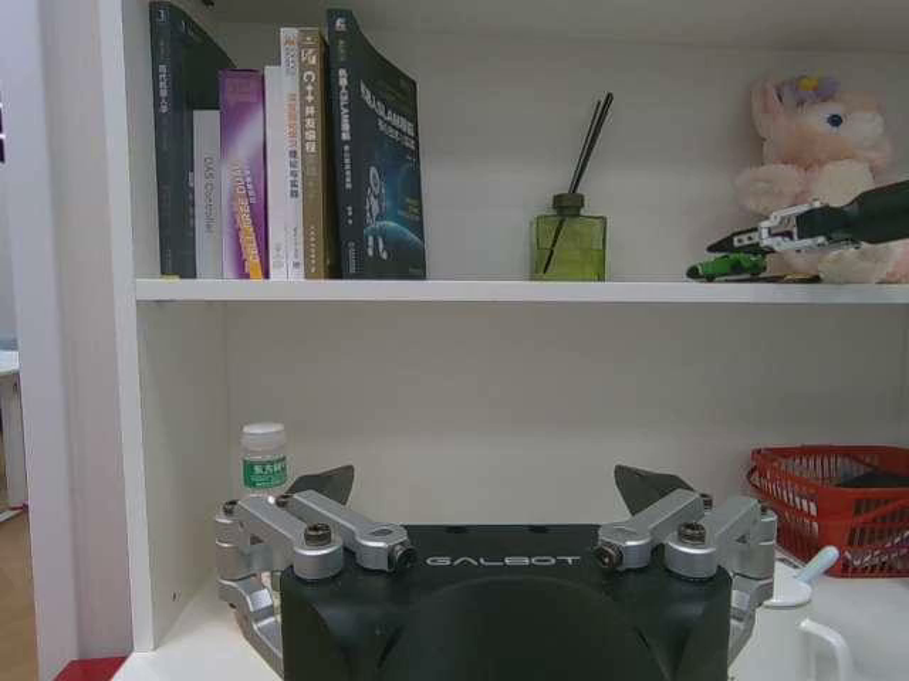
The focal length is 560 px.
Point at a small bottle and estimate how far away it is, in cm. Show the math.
Pixel: (570, 240)
Edges: (531, 236), (605, 236)
Size in the image = 605 - 531 = 74 px
Real size ≈ 9.5 cm
Distance from the camera = focal length * real size / size in the image = 560 * 9.5 / 74 = 71.9 cm
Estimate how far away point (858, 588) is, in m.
0.639
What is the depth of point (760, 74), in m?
0.751
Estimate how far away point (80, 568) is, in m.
0.747
